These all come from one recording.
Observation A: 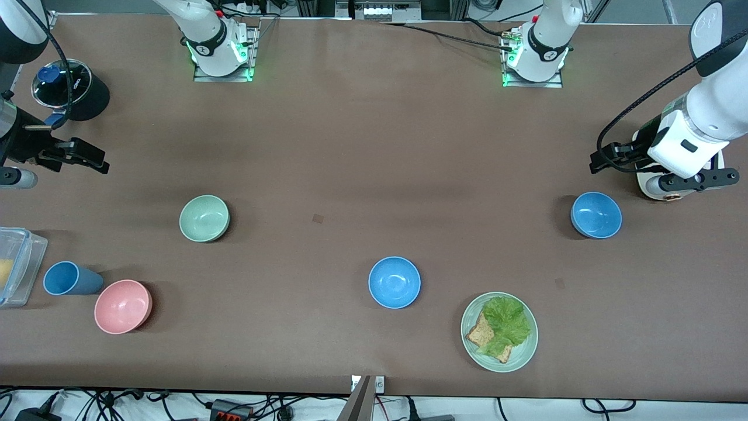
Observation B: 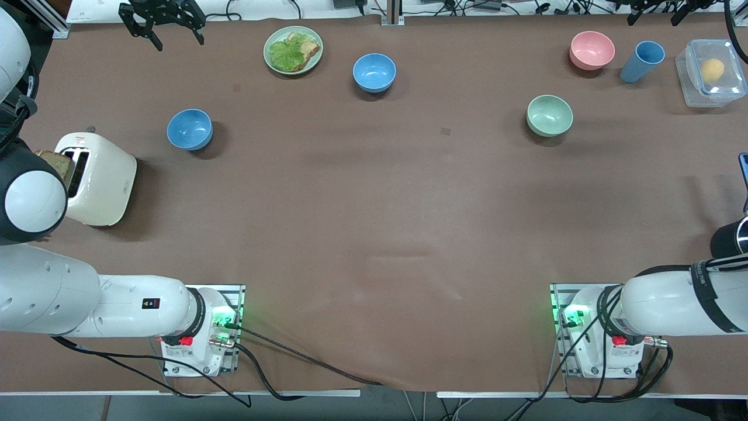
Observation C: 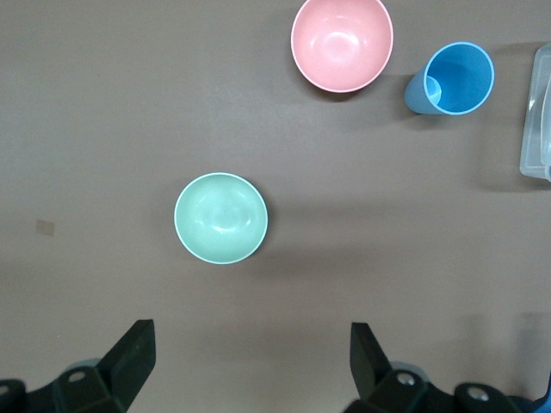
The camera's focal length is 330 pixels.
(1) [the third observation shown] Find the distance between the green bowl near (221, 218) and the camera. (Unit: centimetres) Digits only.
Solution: 52.6
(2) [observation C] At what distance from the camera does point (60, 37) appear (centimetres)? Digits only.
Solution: 49.4
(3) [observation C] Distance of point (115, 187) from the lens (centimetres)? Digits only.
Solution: 52.9
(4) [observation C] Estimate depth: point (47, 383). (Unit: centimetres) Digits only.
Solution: 58.8
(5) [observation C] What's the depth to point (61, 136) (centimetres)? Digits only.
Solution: 51.7
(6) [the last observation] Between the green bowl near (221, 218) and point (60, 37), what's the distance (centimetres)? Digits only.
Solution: 36.1
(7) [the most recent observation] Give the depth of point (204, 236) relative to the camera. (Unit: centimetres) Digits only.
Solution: 51.9
